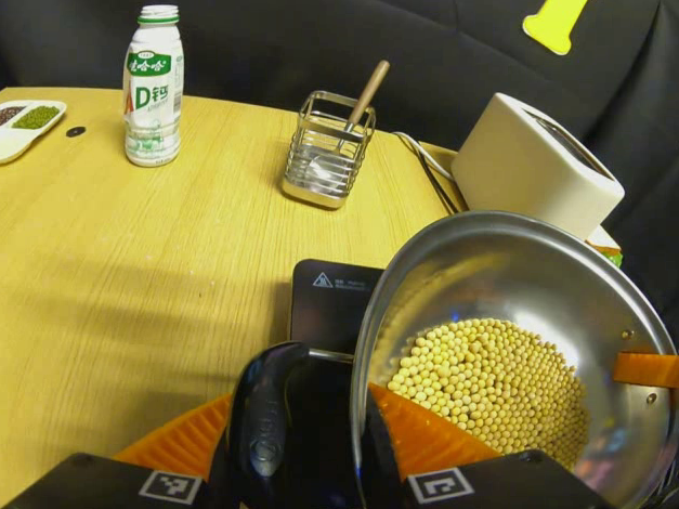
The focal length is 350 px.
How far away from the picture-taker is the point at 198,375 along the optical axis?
0.21 m

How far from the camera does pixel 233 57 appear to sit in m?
0.49

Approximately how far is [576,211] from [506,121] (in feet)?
0.52

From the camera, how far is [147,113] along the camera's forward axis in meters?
0.28

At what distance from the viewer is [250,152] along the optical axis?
0.41 metres

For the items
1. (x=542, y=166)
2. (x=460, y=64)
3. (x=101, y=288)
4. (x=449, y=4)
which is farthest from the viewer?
(x=460, y=64)

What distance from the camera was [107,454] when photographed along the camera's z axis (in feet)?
0.47

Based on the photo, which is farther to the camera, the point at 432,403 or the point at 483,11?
the point at 483,11

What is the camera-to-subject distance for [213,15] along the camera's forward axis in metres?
0.42

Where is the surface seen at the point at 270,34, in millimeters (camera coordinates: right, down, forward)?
(-107, -421, 465)

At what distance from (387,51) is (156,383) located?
64.2cm

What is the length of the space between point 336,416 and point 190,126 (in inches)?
17.41

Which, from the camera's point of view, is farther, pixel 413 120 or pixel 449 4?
pixel 413 120

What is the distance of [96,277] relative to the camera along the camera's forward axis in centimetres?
22.7

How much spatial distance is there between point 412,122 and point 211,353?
0.61 meters

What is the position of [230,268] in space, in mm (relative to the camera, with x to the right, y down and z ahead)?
(-91, 14, 279)

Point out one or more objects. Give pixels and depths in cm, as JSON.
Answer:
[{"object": "round wooden table", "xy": [41, 292], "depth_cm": 19.7}, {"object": "white bottle", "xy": [153, 103], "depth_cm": 27.5}, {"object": "steel pot", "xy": [508, 272], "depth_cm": 24.0}, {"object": "wooden-handled utensil", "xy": [369, 89], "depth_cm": 35.1}, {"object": "black induction cooktop", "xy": [329, 303], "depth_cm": 21.5}]

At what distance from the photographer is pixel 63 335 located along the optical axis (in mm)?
185
